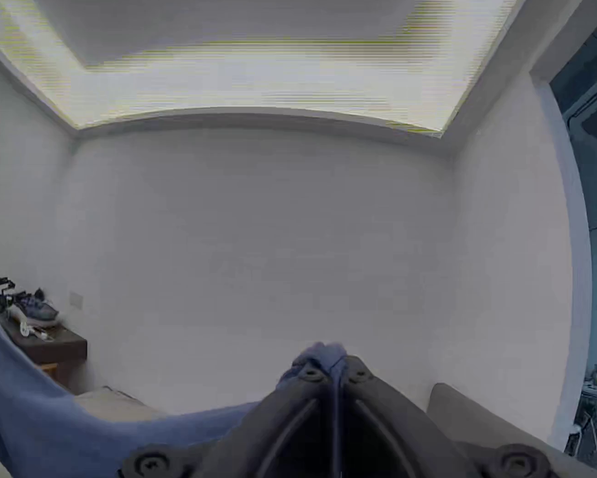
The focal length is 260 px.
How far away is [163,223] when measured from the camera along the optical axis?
5.010ft

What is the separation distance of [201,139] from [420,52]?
4.697ft

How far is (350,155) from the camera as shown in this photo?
1.491 metres

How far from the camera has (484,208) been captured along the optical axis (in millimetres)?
1009

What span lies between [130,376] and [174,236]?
3.169 feet

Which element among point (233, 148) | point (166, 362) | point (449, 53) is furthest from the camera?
point (233, 148)

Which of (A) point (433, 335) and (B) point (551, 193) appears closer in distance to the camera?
(B) point (551, 193)

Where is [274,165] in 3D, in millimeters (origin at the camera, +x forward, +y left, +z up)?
(1528, 151, 437)

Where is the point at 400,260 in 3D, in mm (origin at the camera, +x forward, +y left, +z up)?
(1304, -540, -114)

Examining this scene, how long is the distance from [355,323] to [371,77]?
4.370ft

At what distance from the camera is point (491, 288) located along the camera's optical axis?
866 millimetres

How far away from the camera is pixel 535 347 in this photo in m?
0.526

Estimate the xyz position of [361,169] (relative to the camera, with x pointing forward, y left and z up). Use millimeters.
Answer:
(1460, -362, 412)

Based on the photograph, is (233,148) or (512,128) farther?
(233,148)

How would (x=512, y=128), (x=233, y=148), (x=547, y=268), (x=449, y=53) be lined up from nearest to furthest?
(x=547, y=268), (x=512, y=128), (x=449, y=53), (x=233, y=148)

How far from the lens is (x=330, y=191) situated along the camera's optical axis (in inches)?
56.96

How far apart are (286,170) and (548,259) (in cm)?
135.9

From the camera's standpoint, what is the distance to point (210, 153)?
5.286ft

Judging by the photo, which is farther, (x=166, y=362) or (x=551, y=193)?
(x=166, y=362)

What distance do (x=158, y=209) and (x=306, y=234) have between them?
3.236ft

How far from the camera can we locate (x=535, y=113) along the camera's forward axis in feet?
2.028

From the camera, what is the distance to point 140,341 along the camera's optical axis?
4.472 feet

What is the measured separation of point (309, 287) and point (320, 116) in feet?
3.205
